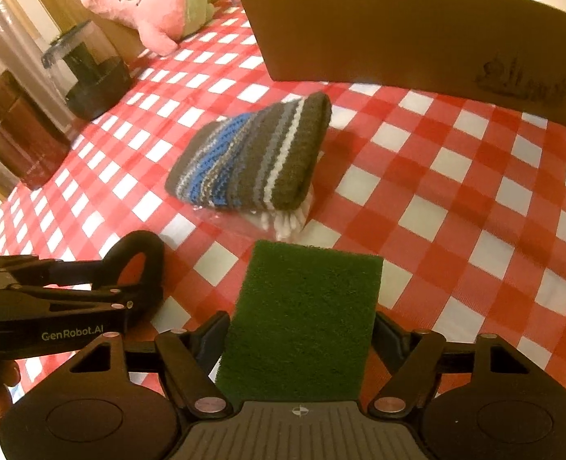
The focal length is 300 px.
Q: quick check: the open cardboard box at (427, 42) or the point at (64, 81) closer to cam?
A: the open cardboard box at (427, 42)
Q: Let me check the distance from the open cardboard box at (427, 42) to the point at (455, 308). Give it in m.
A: 0.210 m
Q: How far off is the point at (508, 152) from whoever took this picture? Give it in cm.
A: 19.4 cm
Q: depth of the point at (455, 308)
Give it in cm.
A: 15.8 cm
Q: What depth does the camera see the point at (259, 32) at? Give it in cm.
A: 25.3 cm
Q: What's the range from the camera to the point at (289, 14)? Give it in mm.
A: 224 mm
